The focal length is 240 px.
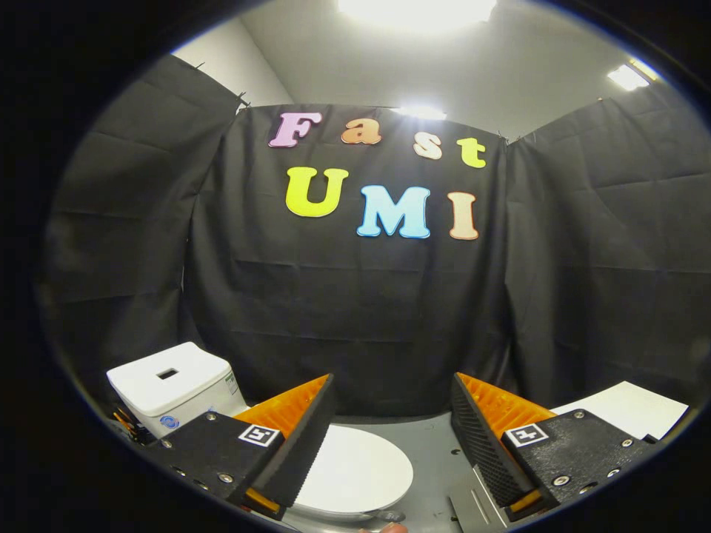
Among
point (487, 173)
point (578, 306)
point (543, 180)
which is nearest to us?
point (578, 306)

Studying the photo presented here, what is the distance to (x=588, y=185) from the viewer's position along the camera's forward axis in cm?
61.7

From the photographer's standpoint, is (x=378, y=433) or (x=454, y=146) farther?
(x=454, y=146)

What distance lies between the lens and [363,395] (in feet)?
3.549

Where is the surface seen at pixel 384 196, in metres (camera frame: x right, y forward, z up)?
(0.135, 1.197, 0.414)

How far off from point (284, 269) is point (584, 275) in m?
1.332

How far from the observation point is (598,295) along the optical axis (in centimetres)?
54.6

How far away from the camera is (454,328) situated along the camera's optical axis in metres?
1.117

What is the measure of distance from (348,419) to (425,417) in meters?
0.422

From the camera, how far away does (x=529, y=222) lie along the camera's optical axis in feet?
3.245

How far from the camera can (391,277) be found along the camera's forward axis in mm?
1148

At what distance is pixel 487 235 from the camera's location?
115.4cm

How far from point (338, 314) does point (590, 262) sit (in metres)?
1.143

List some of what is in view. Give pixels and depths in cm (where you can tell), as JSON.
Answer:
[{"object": "cistern", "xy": [169, 385]}, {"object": "black cloth wall", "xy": [380, 318], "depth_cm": 112.5}, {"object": "white sheet", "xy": [624, 408]}, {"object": "toilet lid", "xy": [358, 470]}]

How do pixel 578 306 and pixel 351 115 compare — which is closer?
pixel 578 306

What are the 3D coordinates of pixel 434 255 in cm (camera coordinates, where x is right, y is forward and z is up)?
(39.0, 116.2, 6.8)

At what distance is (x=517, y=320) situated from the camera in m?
0.894

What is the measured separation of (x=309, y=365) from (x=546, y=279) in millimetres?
1217
